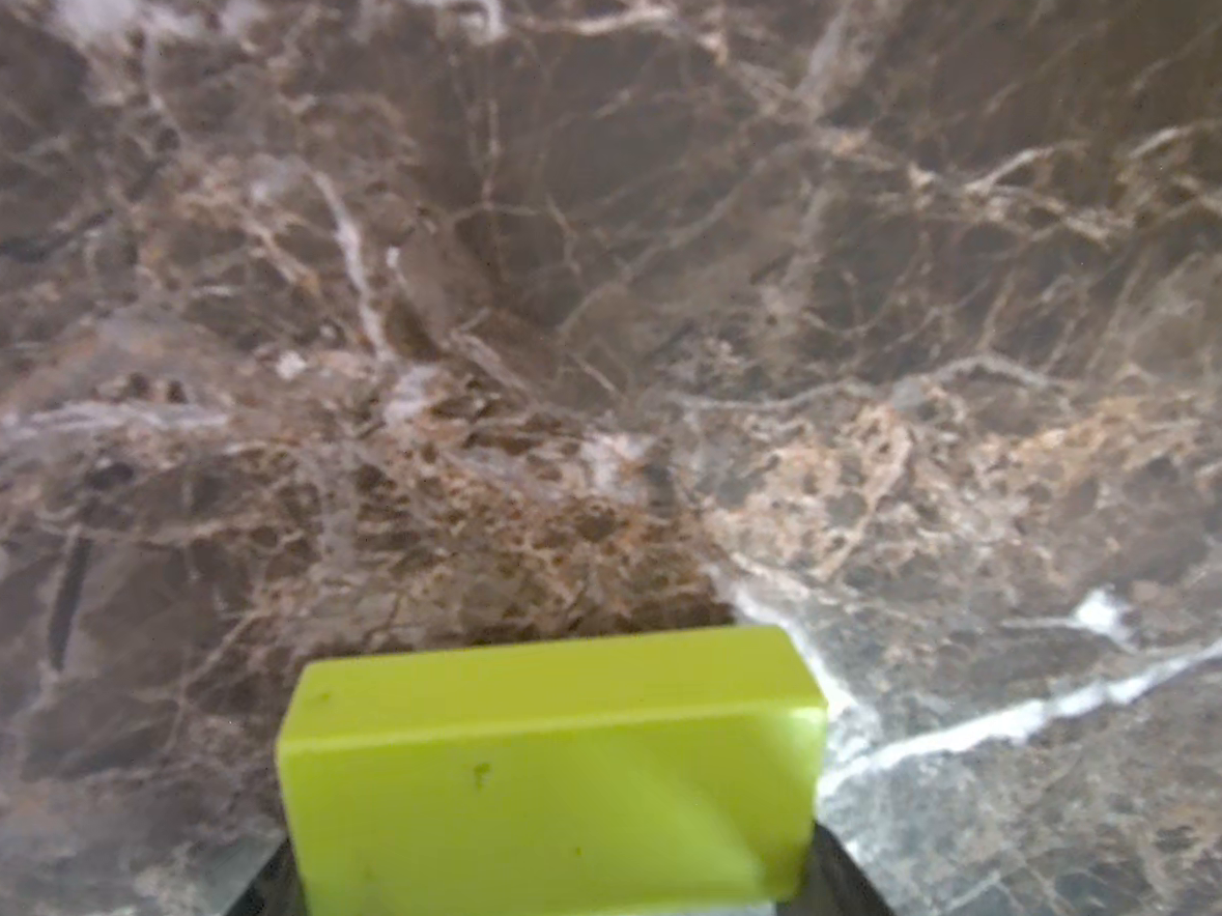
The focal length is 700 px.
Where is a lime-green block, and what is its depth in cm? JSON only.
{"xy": [560, 781], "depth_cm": 7.9}
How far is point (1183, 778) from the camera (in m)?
0.119
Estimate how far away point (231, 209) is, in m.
0.075
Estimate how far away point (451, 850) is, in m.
0.081
